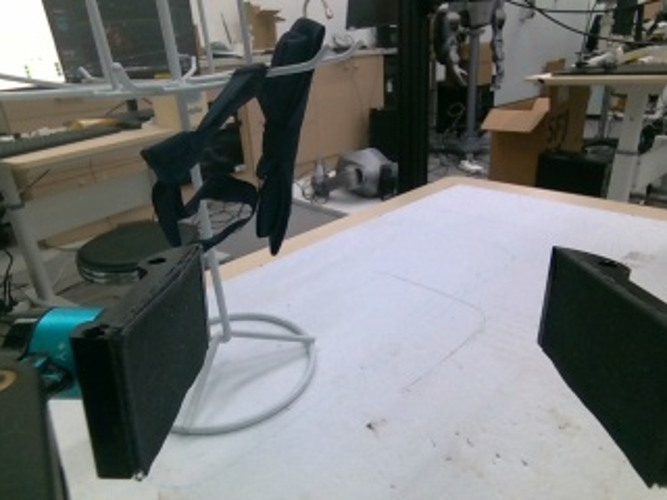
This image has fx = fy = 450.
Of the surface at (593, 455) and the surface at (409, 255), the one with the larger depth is the surface at (409, 255).
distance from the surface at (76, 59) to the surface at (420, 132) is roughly 1.24 m
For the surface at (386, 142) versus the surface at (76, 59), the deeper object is the surface at (386, 142).
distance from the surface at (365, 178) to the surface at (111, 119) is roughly 1.36 m
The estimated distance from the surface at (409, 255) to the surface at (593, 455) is 0.28 m.
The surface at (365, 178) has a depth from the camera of 2.55 m.
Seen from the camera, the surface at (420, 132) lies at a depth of 1.57 m.
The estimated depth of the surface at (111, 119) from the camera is 1.60 m.
